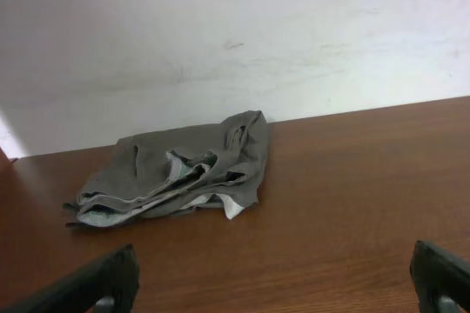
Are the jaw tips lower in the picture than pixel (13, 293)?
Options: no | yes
no
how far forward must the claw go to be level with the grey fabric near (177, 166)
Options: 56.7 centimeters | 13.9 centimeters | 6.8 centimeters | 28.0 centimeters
28.0 centimeters
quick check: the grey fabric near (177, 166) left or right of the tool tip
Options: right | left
left
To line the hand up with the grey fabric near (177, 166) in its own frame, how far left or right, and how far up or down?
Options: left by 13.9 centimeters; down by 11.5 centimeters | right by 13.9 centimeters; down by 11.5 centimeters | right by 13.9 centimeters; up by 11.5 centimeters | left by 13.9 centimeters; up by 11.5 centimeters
left by 13.9 centimeters; down by 11.5 centimeters
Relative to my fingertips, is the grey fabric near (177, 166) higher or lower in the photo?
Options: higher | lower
higher
